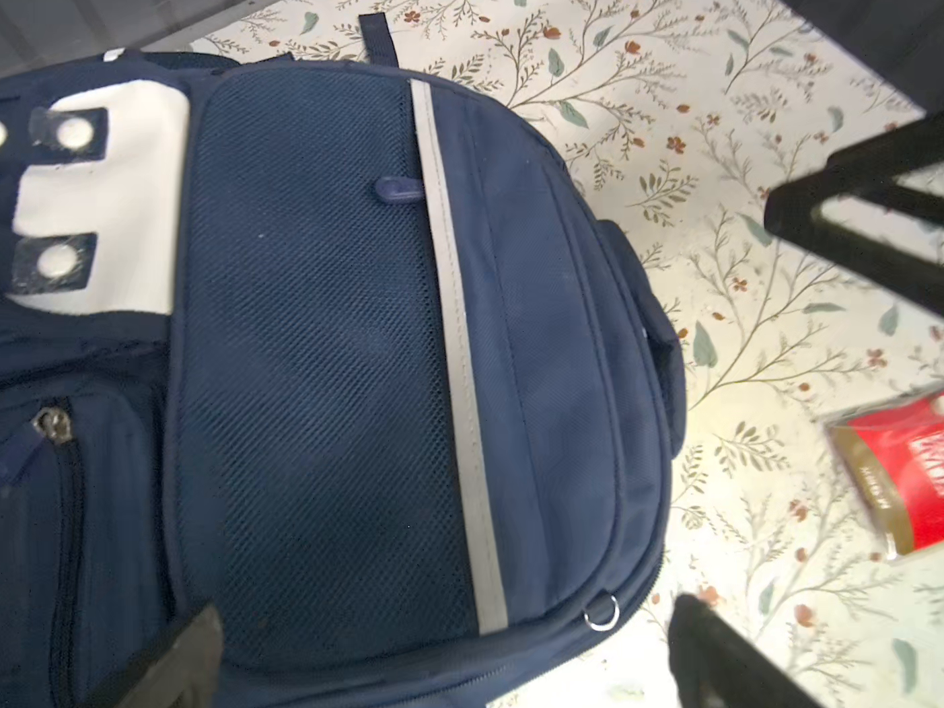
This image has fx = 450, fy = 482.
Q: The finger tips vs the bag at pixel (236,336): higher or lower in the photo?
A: Lower
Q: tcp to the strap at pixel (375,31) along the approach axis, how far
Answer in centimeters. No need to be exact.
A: ~42 centimeters
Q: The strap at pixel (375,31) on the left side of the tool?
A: Yes
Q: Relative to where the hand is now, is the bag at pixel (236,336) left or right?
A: Left
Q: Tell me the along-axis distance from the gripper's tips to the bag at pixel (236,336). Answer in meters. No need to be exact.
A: ~0.10 meters
